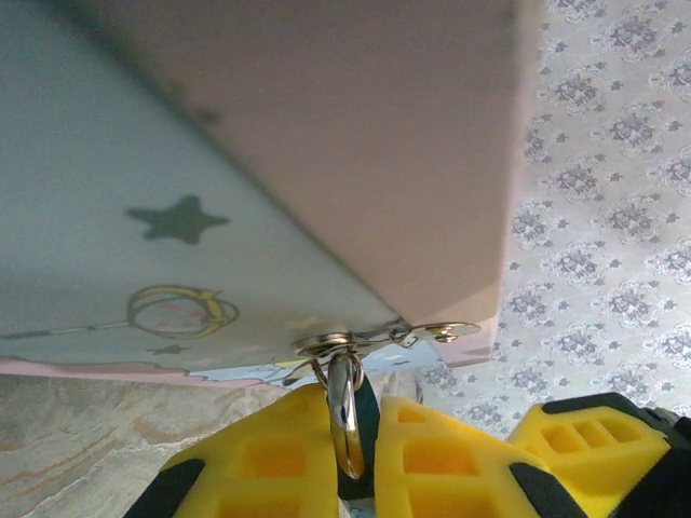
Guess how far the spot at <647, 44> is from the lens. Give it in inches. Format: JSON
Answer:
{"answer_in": 20.6}
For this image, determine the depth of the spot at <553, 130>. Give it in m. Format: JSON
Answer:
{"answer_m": 0.567}
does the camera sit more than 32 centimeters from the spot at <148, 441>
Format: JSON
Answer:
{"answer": false}
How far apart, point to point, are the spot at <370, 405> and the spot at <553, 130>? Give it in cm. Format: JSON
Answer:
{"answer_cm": 59.0}
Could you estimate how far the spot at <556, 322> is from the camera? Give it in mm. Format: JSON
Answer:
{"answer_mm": 605}
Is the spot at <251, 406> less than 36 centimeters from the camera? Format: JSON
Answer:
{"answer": true}
